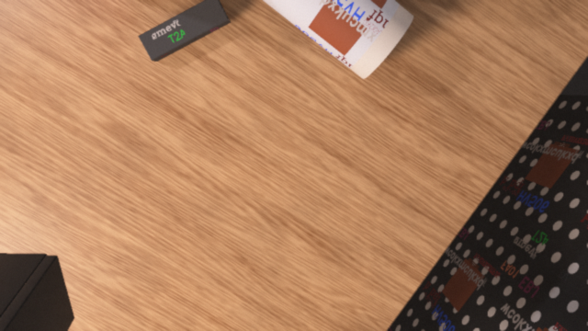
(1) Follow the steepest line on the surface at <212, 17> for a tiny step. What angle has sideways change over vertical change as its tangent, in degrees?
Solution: 90 deg.
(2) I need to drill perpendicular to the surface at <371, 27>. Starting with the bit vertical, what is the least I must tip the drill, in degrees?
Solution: 2 deg.
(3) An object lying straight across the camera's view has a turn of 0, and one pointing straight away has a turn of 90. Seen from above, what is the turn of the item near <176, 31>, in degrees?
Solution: 27 deg.
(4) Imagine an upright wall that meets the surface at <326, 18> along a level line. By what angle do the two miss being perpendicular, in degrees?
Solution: 32 deg.
